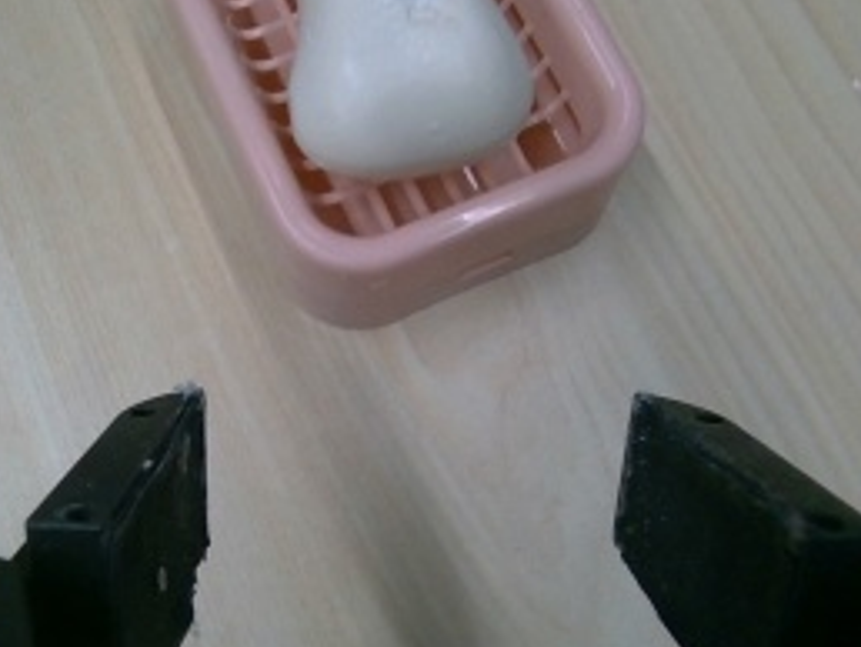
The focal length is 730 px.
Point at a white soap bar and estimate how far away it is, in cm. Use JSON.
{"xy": [408, 78], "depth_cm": 14.1}
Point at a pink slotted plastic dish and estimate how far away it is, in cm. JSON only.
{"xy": [388, 245], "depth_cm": 14.9}
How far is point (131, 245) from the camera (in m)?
0.183
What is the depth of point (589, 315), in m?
0.178
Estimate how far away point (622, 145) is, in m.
0.151
